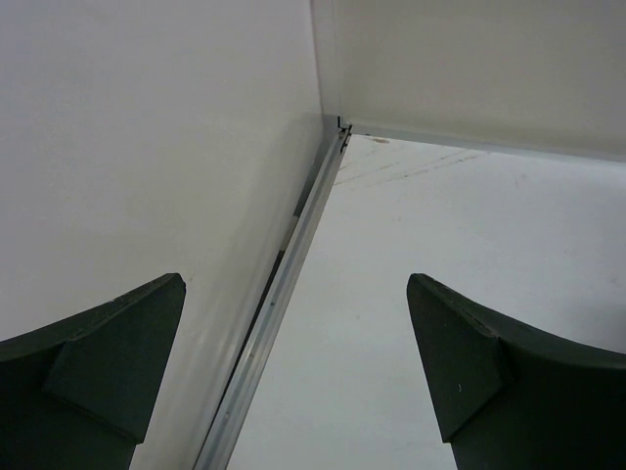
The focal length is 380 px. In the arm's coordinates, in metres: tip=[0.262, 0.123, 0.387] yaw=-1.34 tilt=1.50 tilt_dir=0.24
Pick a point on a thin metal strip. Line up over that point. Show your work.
Thin metal strip: pixel (255, 364)
Spot straight below the gripper: (353, 433)
Gap right in the picture ≈ -0.131 m
Gap up in the picture ≈ 0.091 m
Picture right, in the arm's axes = (cos(yaw), sin(yaw)) = (cos(-1.34), sin(-1.34)) = (0.229, -0.973)
Picture up, in the arm's axes = (-sin(yaw), cos(yaw)) = (0.973, 0.229)
Move = gap right * picture right + gap up * picture up = -0.131 * (0.229, -0.973) + 0.091 * (0.973, 0.229) = (0.059, 0.148) m
New position = tip + move = (0.262, 0.123) + (0.059, 0.148) = (0.321, 0.271) m
Distance to move = sqrt(0.059^2 + 0.148^2) = 0.159 m
Lined up to begin with (within 0.02 m)? 0.159 >= 0.02, so no
